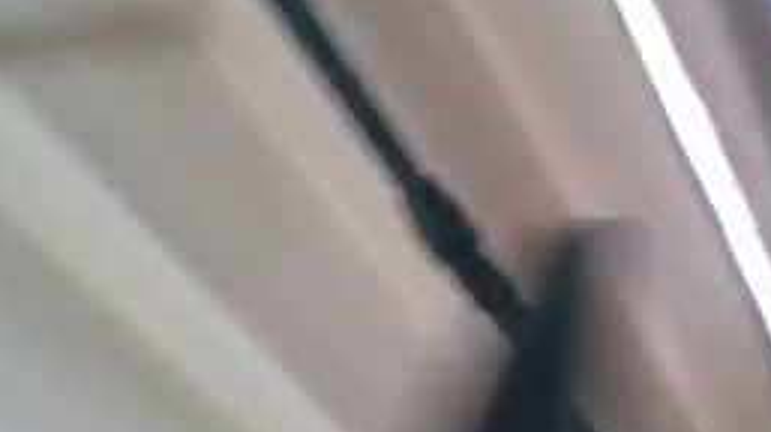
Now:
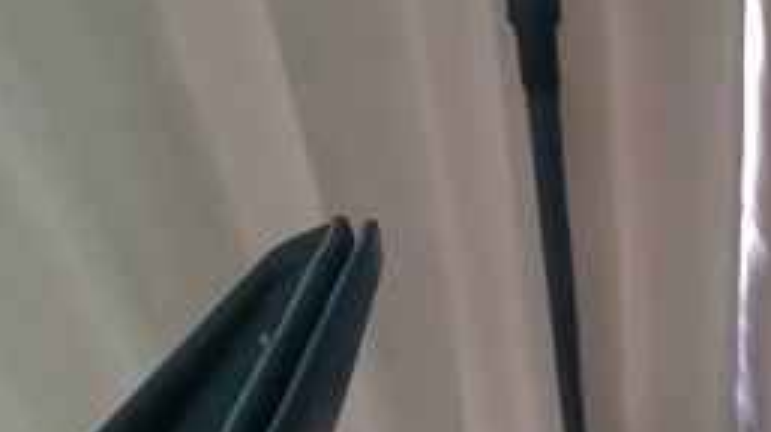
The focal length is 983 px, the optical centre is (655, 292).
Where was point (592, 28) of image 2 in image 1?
[527, 162]
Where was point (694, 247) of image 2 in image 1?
[716, 315]
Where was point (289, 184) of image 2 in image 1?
[307, 421]
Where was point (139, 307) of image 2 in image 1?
out of view
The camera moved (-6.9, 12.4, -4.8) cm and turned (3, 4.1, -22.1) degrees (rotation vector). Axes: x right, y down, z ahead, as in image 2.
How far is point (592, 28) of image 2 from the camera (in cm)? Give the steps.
Match in image 1: (527, 162)
Lens distortion: small
Without the rotation = (527, 162) rotated by (-3, -4.1, 22.1) degrees = (507, 160)
Disparity in y = 160 - 28 = 132 px
Pixels from centre = 160 - 292 = -132 px
Depth = (focal length * move down - pixels from centre * move ahead) / disparity = (983 * 12.4 - (-132) * (-4.8)) / 132 = (12189.2 - 633.6) / 132 = 11555.6 / 132 = 87.5 cm
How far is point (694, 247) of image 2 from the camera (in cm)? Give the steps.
Match in image 1: (716, 315)
Lens distortion: small
Without the rotation = (716, 315) rotated by (-3, -4.1, 22.1) degrees = (624, 373)
Disparity in y = 373 - 247 = 126 px
Pixels from centre = 373 - 292 = 81 px
Depth = (focal length * move down - pixels from centre * move ahead) / disparity = (983 * 12.4 - 81 * (-4.8)) / 126 = (12189.2 - (-388.8)) / 126 = 12578 / 126 = 99.8 cm
